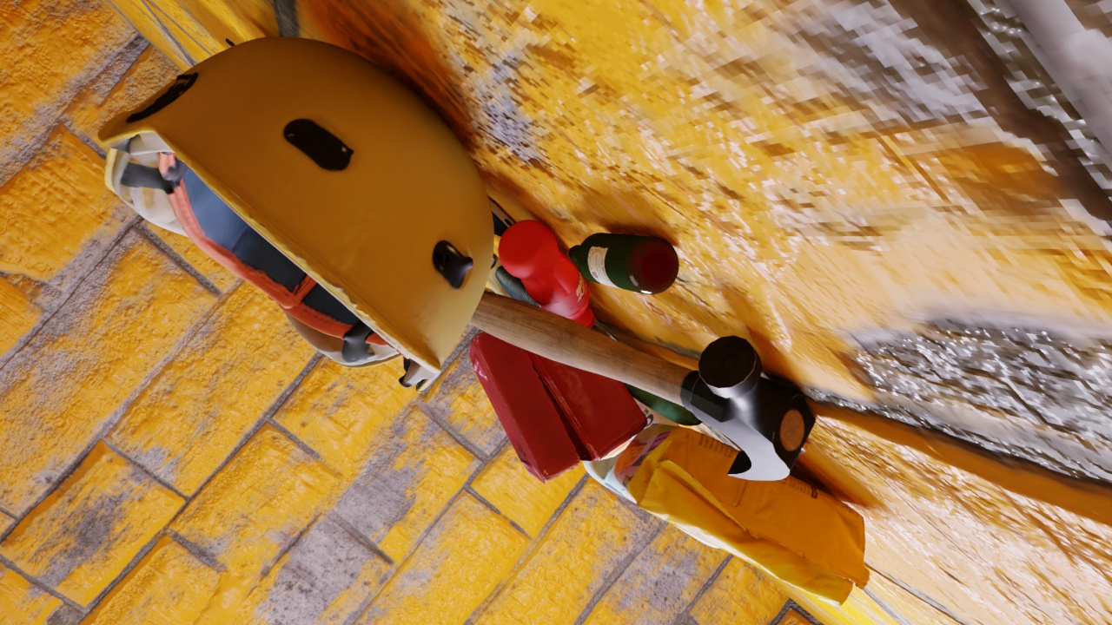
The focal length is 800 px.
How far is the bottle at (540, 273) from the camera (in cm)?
52.6
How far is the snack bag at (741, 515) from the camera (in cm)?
61.3
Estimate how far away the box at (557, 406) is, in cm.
64.8
